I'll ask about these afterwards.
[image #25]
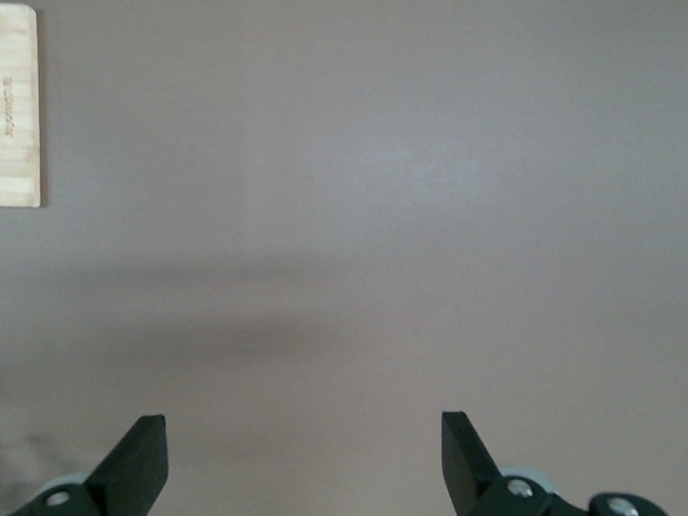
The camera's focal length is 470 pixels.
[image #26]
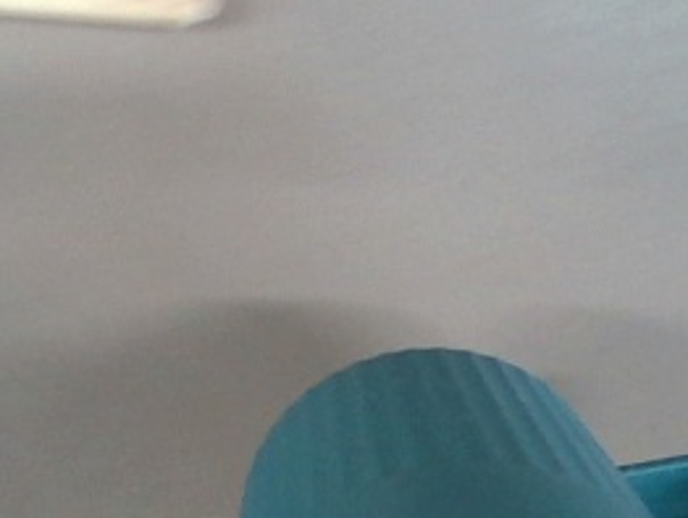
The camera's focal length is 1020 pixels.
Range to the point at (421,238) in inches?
10.7 in
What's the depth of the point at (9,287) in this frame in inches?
10.7 in
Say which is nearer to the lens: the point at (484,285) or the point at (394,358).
the point at (394,358)
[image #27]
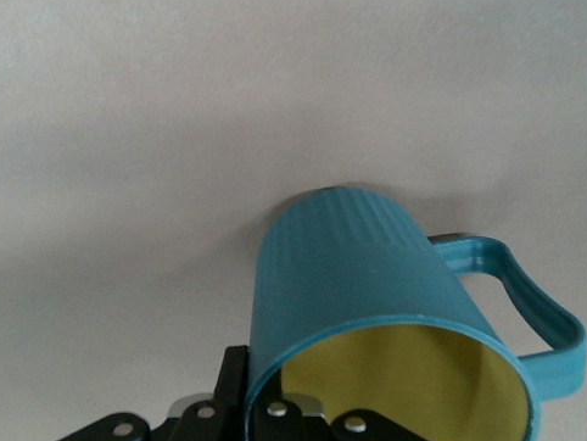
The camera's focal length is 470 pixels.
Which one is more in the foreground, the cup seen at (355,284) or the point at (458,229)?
the cup seen at (355,284)
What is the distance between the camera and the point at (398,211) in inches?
7.5 in
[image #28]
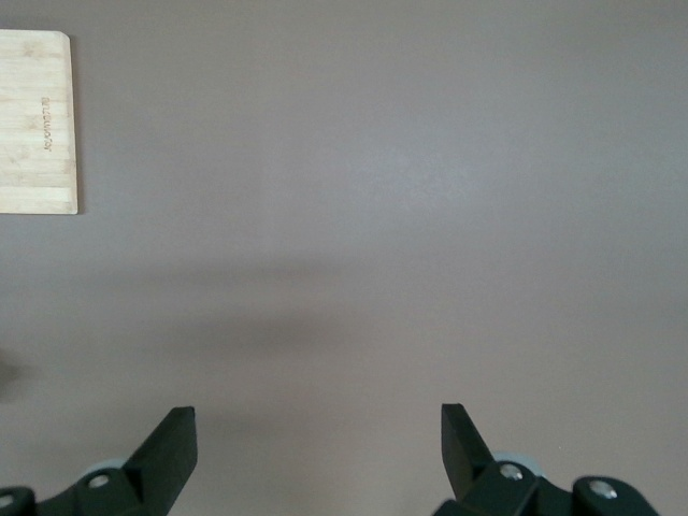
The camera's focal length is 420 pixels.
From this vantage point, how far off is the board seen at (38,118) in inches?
21.8 in
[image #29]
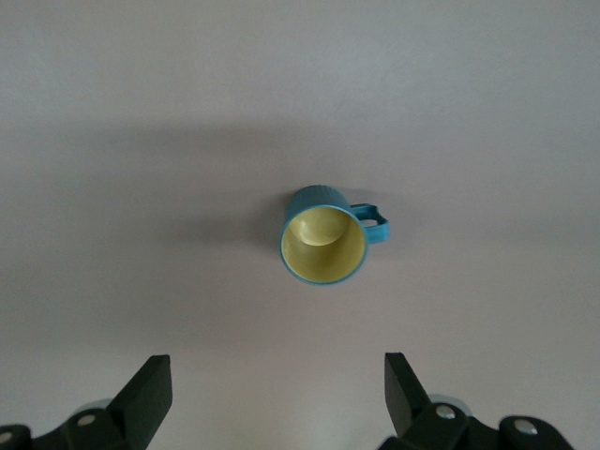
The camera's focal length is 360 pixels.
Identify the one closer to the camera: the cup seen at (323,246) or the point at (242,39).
the point at (242,39)
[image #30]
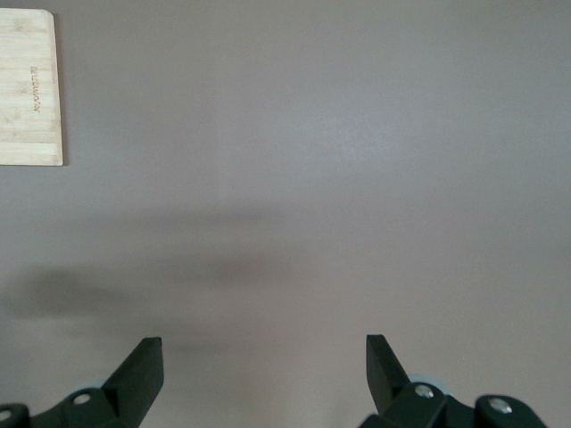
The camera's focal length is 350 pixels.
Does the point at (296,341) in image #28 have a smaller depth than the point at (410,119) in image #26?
no
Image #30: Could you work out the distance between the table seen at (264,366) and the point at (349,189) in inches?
13.8 in
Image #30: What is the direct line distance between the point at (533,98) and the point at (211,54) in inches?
20.8 in
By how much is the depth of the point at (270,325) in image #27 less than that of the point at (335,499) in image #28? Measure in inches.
19.4 in
